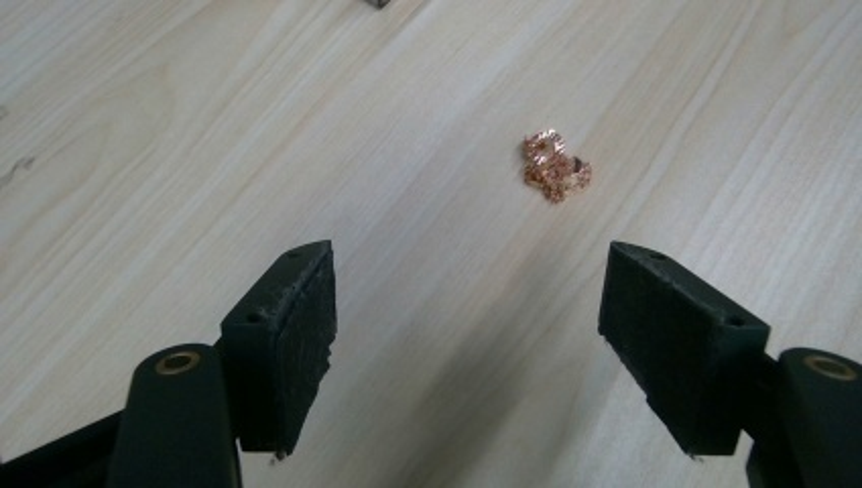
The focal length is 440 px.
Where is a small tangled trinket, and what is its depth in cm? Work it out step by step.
Position in the image: (553, 167)
Edge pixels: (524, 140), (574, 190)
Size in pixels = sqrt((574 - 524)**2 + (190 - 140)**2) = 71 px
True size ~ 2.4 cm
Distance from the camera = focal length * true size / size in pixels = 440 * 2.4 / 71 = 14.9 cm
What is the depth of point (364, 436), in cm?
13.0
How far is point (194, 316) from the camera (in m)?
0.142
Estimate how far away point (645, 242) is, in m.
0.141
